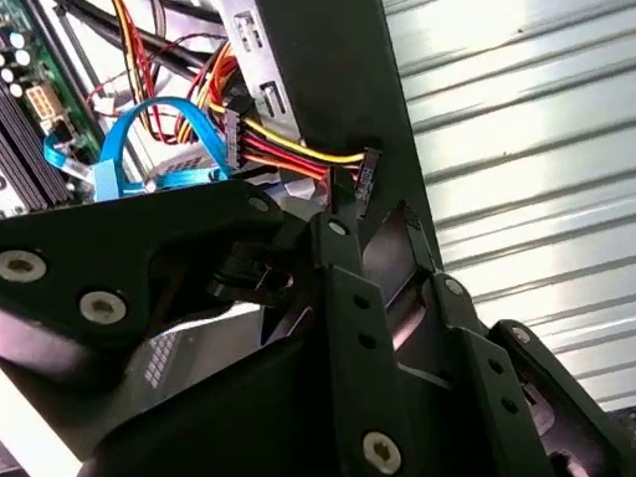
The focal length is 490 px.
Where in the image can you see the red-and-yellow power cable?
[285,152]

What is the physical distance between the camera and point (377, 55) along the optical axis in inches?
6.02

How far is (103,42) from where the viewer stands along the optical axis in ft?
1.01

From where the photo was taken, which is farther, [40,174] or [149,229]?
[40,174]

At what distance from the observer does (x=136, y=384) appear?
0.245 ft

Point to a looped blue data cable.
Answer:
(113,148)

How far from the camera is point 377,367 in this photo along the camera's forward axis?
79 millimetres

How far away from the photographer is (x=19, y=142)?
321mm

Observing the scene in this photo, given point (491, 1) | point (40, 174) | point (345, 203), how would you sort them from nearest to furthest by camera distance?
1. point (345, 203)
2. point (491, 1)
3. point (40, 174)

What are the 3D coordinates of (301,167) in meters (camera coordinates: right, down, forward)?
(-0.006, -0.024, 0.168)

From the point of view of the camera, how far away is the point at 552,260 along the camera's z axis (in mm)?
391

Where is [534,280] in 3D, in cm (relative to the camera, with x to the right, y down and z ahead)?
(18.0, 3.5, 40.1)

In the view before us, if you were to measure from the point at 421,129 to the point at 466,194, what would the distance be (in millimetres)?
62

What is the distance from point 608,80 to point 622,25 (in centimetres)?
3.4

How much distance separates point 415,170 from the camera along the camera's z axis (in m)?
0.17

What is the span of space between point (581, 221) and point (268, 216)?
0.34 m

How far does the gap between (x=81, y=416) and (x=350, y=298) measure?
4.8 centimetres

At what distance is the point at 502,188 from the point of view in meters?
0.36

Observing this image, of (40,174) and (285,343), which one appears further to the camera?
(40,174)
